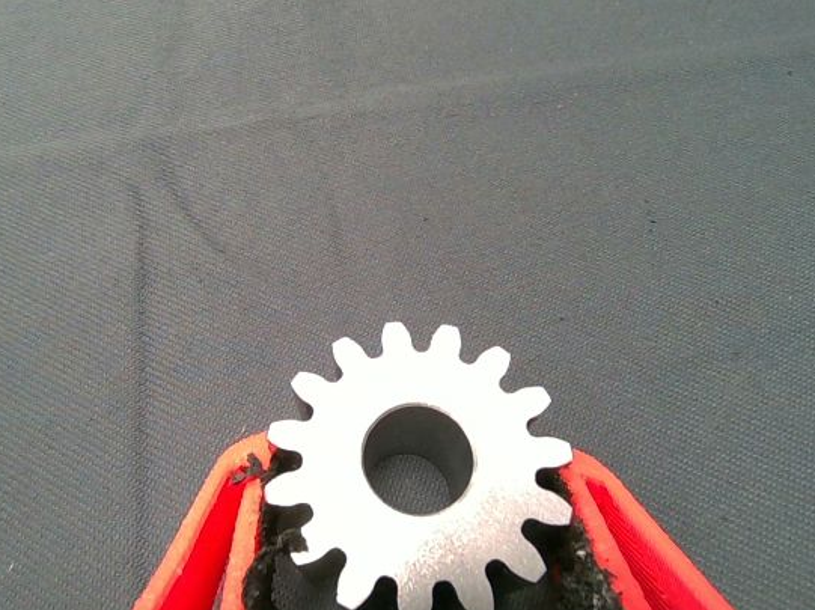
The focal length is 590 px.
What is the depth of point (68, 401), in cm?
11.5
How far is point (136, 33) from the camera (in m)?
0.163
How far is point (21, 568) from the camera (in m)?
0.101
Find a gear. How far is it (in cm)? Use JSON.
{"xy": [449, 544], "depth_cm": 7.3}
